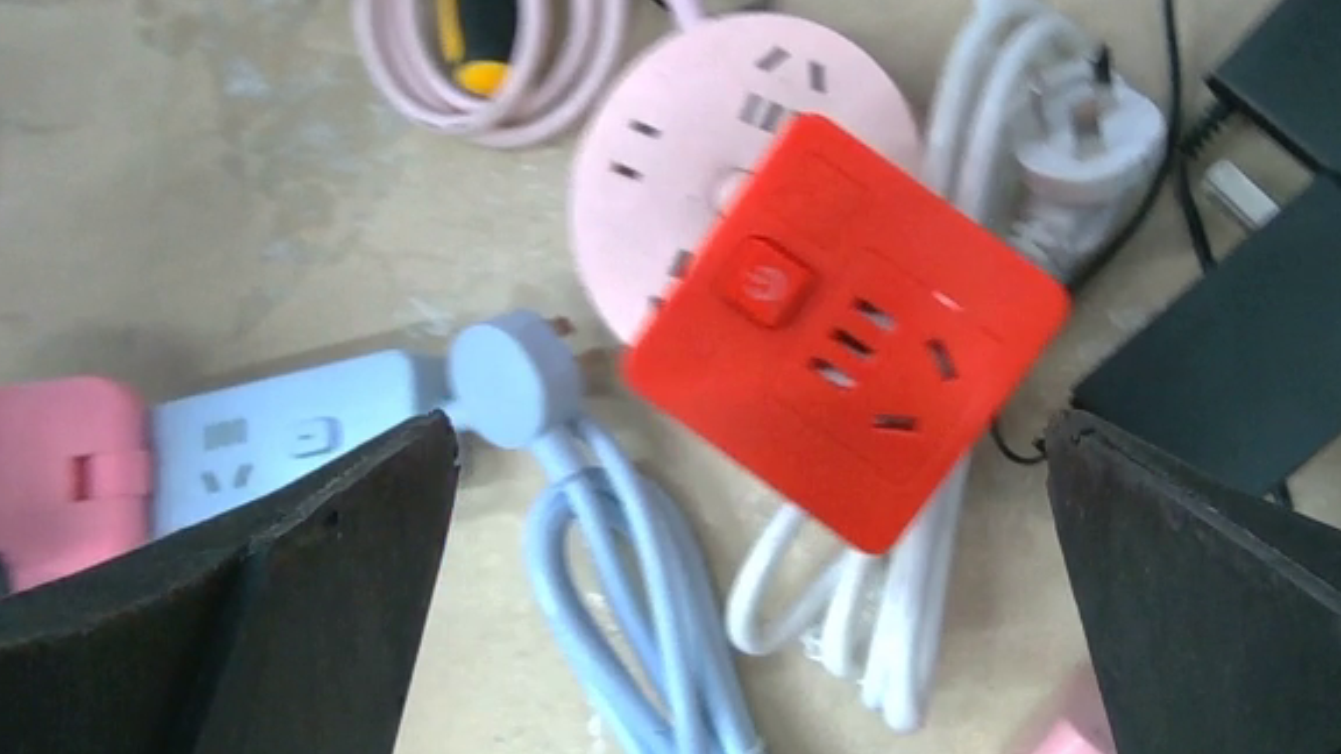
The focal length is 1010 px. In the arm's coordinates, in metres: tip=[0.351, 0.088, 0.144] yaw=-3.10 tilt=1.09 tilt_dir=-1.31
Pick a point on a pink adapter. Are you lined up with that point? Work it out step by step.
Pink adapter: pixel (43, 445)
Spot straight below the gripper: (817, 448)
Gap right in the picture ≈ -0.271 m
Gap up in the picture ≈ 0.006 m
Picture right, in the arm's axes = (cos(yaw), sin(yaw)) = (cos(-3.10), sin(-3.10)) = (-0.999, -0.042)
Picture up, in the arm's axes = (-sin(yaw), cos(yaw)) = (0.042, -0.999)
Move = gap right · picture right + gap up · picture up = -0.271 · (-0.999, -0.042) + 0.006 · (0.042, -0.999) = (0.271, 0.005) m
Target = tip + move = (0.351, 0.088) + (0.271, 0.005) = (0.622, 0.093) m
Length of the move = √(0.271² + 0.005²) = 0.271 m
Lined up (within 0.02 m)? 0.271 ≥ 0.02, so no
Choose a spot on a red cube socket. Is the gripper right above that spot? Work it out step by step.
Red cube socket: pixel (850, 329)
Spot straight below the gripper: (817, 448)
Gap right in the picture ≈ 0.008 m
Gap up in the picture ≈ 0.020 m
Picture right, in the arm's axes = (cos(yaw), sin(yaw)) = (cos(-3.10), sin(-3.10)) = (-0.999, -0.042)
Picture up, in the arm's axes = (-sin(yaw), cos(yaw)) = (0.042, -0.999)
Move = gap right · picture right + gap up · picture up = 0.008 · (-0.999, -0.042) + 0.020 · (0.042, -0.999) = (-0.007, -0.020) m
Target = tip + move = (0.351, 0.088) + (-0.007, -0.020) = (0.344, 0.068) m
Length of the move = √((-0.007)² + (-0.020)²) = 0.021 m
Lined up (within 0.02 m)? 0.021 ≥ 0.02, so no
